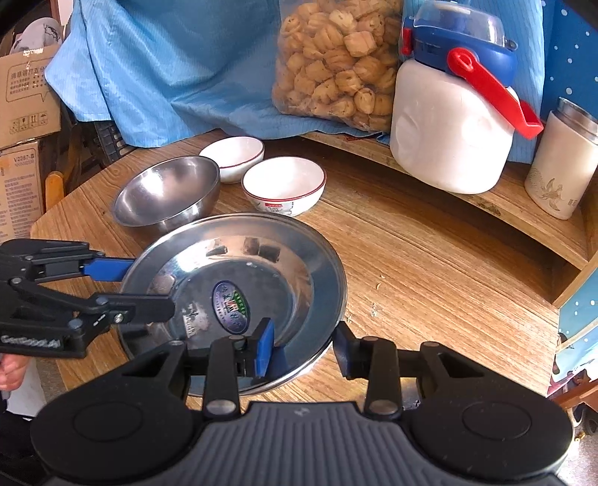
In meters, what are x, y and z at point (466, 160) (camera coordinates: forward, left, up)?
(0.173, -0.123, 0.075)

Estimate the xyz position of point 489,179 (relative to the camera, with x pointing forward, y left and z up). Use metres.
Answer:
(0.184, -0.154, 0.067)

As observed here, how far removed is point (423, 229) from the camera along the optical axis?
27.0 cm

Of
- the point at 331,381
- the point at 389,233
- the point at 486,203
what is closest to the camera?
the point at 331,381

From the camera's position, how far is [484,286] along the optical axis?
8.65 inches

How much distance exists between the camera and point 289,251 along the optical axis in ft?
0.604

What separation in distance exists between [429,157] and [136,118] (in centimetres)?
47.9

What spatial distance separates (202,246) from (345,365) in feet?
0.466

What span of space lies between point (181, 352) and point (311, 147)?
37.1 centimetres

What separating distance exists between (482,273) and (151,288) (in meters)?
0.285

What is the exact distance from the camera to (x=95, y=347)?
19.2 cm

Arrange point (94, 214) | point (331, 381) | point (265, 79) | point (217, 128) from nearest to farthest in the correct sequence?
point (331, 381) → point (94, 214) → point (265, 79) → point (217, 128)

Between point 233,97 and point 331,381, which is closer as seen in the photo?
point 331,381

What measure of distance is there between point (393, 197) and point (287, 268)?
18.8 cm

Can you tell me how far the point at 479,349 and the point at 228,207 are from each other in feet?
0.957

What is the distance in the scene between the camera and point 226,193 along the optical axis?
1.061ft

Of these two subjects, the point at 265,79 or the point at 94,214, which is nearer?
the point at 94,214

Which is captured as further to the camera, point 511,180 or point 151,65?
point 151,65

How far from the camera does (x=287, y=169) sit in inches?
11.81

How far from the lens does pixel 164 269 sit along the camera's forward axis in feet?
0.590

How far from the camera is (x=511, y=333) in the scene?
7.30 inches

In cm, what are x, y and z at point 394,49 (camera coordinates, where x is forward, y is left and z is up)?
(20.4, -9.0, 20.9)

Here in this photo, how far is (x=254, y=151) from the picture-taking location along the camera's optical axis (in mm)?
335
